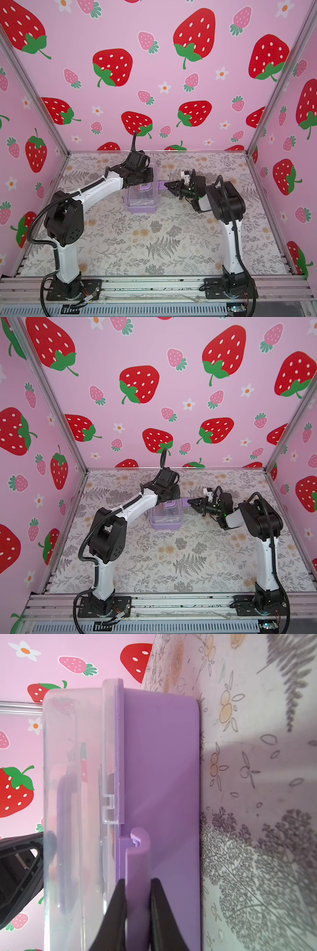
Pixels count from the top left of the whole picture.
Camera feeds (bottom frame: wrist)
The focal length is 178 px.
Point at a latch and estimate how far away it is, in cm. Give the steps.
Location: (137, 853)
Opposite edges: (125, 889), (150, 888)
Apparent size = √((150 - 125)² + (889 - 888)²) = 25 px
Actual size ≈ 1.1 cm
Depth = focal length × actual size / apparent size = 178 × 1.1 / 25 = 7.8 cm
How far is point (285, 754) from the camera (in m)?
0.08
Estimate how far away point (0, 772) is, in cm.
68.3
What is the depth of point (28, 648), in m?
0.41
